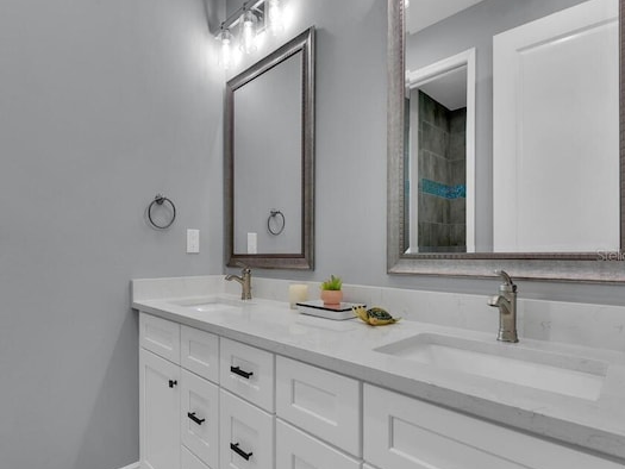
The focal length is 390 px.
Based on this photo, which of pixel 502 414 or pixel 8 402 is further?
pixel 8 402

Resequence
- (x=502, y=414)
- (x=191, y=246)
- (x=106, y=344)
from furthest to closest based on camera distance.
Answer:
(x=191, y=246) → (x=106, y=344) → (x=502, y=414)

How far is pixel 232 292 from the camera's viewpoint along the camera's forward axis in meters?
2.05

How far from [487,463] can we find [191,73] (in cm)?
205

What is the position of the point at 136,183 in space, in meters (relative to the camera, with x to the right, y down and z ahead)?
(-0.82, -0.23, 1.76)

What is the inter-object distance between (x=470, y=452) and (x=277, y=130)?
156 centimetres

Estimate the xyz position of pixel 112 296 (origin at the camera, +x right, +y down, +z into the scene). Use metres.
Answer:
(-0.90, 0.28, 1.67)

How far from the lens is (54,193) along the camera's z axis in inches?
59.5

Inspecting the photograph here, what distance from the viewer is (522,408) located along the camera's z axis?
1.91 ft

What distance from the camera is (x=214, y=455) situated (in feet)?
3.91

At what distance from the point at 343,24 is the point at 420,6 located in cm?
35

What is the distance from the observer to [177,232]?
191 centimetres

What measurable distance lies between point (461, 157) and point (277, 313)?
0.84 meters

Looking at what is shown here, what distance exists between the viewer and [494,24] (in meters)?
1.22

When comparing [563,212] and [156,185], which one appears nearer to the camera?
[563,212]

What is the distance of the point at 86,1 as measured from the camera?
1.65 metres

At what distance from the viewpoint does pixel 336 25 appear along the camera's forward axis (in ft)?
5.38

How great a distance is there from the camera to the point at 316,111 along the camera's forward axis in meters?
1.70

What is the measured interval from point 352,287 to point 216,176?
41.1 inches

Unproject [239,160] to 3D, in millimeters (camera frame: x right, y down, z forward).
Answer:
(-393, -394, 2064)

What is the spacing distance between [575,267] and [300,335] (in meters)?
0.73

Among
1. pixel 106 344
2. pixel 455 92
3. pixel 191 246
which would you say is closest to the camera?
pixel 455 92

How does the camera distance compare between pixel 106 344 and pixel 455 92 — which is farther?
pixel 106 344
